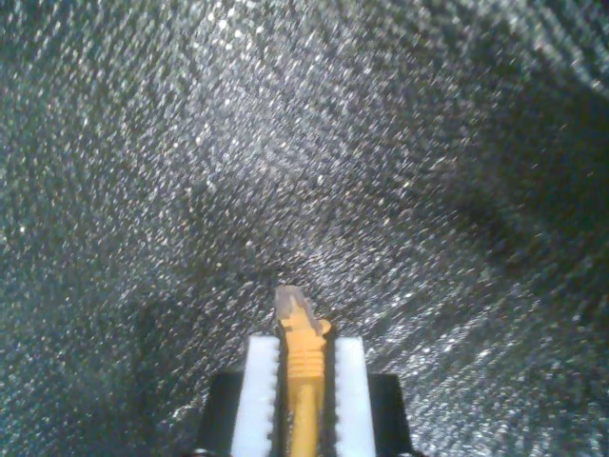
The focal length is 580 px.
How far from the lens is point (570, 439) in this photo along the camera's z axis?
12.38 inches

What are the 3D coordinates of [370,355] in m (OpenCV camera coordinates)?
(0.032, 0.070, 0.314)

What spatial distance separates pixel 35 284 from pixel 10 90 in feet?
0.351

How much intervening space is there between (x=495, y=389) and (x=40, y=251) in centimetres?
25.6

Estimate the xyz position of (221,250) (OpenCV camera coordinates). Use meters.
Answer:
(-0.050, 0.013, 0.318)

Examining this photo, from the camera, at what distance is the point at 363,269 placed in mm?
320

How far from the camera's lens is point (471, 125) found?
0.333 meters

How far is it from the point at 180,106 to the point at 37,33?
0.088 m

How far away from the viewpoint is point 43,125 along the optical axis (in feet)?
1.049

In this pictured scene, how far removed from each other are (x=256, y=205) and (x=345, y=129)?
6.7 centimetres

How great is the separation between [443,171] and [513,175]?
0.130ft

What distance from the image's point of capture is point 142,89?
324 mm

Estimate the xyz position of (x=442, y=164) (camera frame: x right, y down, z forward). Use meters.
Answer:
(0.074, -0.035, 0.329)

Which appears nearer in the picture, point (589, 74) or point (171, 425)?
point (171, 425)

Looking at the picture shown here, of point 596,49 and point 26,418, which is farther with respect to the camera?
point 596,49

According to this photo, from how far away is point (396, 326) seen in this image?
31.7 centimetres

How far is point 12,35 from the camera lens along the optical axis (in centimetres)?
32.3

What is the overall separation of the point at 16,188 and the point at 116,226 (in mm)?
57

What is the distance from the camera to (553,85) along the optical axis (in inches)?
13.31

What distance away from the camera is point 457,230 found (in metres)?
0.325
